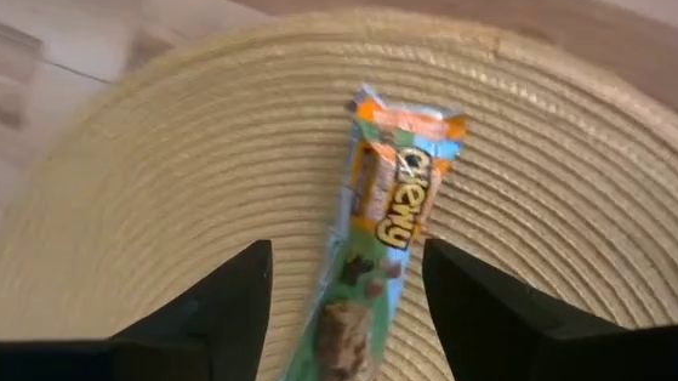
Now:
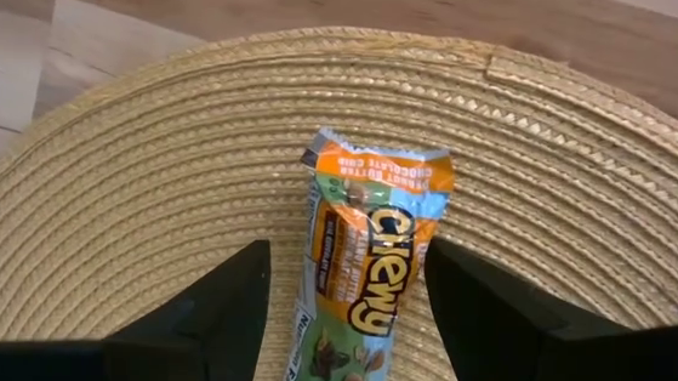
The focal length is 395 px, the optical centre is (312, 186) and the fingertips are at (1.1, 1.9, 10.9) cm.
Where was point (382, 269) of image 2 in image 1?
[405, 194]
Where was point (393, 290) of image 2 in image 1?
[412, 211]
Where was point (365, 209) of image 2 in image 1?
[394, 147]
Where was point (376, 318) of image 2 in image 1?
[398, 233]
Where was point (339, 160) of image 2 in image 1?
[374, 112]
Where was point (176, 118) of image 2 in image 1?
[243, 77]
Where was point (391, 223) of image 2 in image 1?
[414, 160]
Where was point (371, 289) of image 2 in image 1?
[395, 208]
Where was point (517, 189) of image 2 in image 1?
[515, 148]
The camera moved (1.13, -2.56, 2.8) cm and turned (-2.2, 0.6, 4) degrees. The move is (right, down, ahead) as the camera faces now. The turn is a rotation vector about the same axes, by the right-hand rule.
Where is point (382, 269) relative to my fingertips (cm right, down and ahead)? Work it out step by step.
In image 1: (405, 194)
Lens distortion: small
With the camera's turn undone = (405, 194) rotated by (2.2, -0.6, -4) degrees = (400, 172)
Disparity in y = 172 − 269 = -97 px
Pixels from centre = 172 − 186 = -14 px
Depth = (focal length × move down − pixels from centre × move ahead) / disparity = (395 × (-2.56) − (-14) × 2.8) / (-97) = (-1011.2 − (-39.2)) / (-97) = -972 / (-97) = 10.0 cm
Right of the camera = (x − centre x) × depth / focal length = (382 − 312) × 10.0 / 395 = 1.8 cm
Down from the camera = (y − centre y) × depth / focal length = (269 − 186) × 10.0 / 395 = 2.1 cm
Offset = (right, down, depth) − fingertips = (1.8, 2.1, 10.0) − (1.1, 1.9, 10.9) = (0.7, 0.2, -0.9) cm
Between the fingers? yes
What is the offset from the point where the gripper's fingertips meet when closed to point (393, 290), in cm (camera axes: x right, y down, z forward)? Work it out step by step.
In image 1: (412, 211)
Lens distortion: small
With the camera's turn undone = (412, 211) rotated by (2.2, -0.6, -4) degrees = (408, 189)
Disparity in y = 189 − 290 = -101 px
Pixels from centre = 189 − 186 = 3 px
Depth = (focal length × move down − pixels from centre × move ahead) / disparity = (395 × (-2.56) − 3 × 2.8) / (-101) = (-1011.2 − 8.4) / (-101) = -1019.6 / (-101) = 10.1 cm
Right of the camera = (x − centre x) × depth / focal length = (393 − 312) × 10.1 / 395 = 2.1 cm
Down from the camera = (y − centre y) × depth / focal length = (290 − 186) × 10.1 / 395 = 2.7 cm
Offset = (right, down, depth) − fingertips = (2.1, 2.7, 10.1) − (1.1, 1.9, 10.9) = (1.0, 0.8, -0.8) cm
Between the fingers? yes
